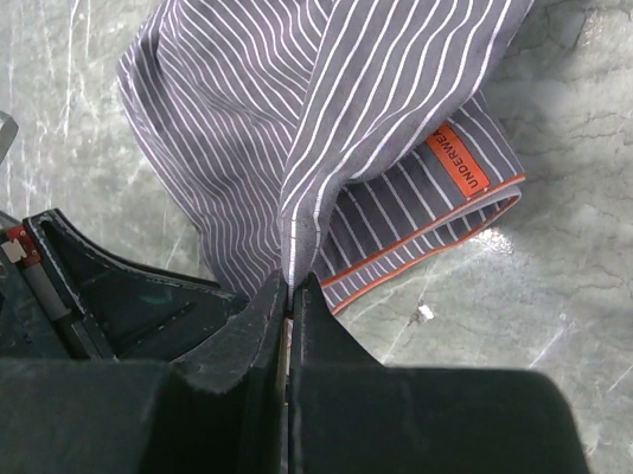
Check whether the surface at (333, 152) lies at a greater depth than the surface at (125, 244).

nope

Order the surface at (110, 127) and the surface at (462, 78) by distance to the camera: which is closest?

surface at (462, 78)

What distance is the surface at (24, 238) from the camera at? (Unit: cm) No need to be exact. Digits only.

21

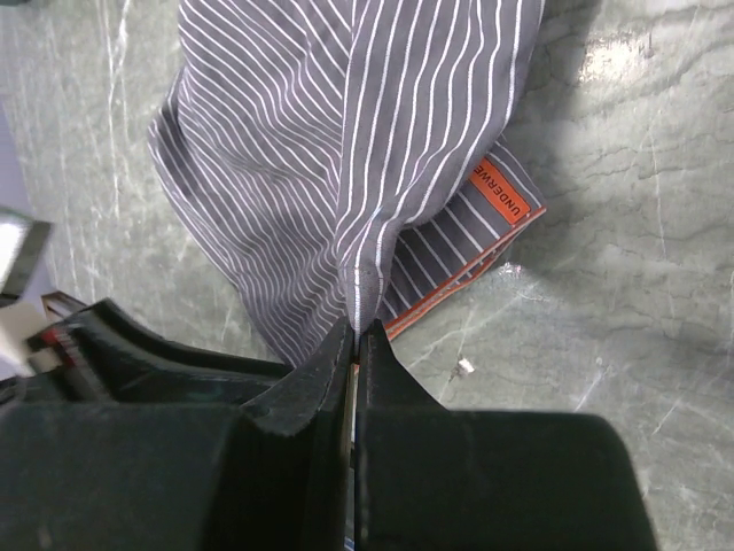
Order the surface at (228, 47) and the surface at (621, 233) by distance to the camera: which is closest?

surface at (621, 233)

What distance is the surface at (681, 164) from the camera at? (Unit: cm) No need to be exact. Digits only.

13

